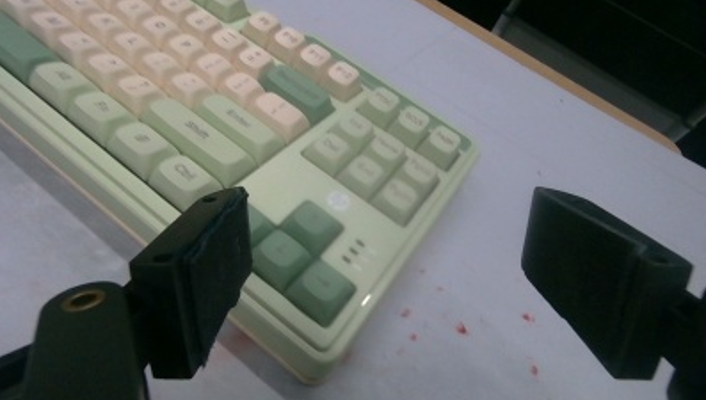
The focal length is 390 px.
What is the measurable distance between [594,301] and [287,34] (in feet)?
0.65

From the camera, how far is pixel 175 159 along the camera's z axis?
0.15 m

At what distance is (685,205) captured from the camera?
31.8cm

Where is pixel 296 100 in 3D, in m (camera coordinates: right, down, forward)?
(-0.028, -0.049, 0.190)

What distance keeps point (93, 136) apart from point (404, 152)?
0.13 metres

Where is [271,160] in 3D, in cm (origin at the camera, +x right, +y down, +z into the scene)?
(-3.6, -1.7, 17.1)

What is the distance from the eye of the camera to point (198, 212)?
0.272ft

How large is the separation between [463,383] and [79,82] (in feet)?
0.67

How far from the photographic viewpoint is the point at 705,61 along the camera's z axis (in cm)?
125.2

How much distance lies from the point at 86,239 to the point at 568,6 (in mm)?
1665

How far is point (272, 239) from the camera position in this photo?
0.14 m

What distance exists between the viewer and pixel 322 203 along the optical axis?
165 mm

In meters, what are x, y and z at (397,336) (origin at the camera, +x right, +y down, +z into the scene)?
(0.019, 0.058, 0.164)

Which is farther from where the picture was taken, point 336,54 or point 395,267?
point 336,54

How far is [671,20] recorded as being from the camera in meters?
1.25

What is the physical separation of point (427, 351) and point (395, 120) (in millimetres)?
113

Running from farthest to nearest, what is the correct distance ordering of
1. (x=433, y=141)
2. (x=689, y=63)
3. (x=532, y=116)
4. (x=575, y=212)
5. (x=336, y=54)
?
(x=689, y=63)
(x=532, y=116)
(x=336, y=54)
(x=433, y=141)
(x=575, y=212)

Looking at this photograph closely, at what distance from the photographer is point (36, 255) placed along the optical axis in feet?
0.46

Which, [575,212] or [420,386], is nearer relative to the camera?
[575,212]

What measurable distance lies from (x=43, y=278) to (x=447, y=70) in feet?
1.02

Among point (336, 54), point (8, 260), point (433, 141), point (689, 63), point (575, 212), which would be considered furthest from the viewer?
point (689, 63)

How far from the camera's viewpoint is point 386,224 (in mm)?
167

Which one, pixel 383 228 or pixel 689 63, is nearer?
pixel 383 228
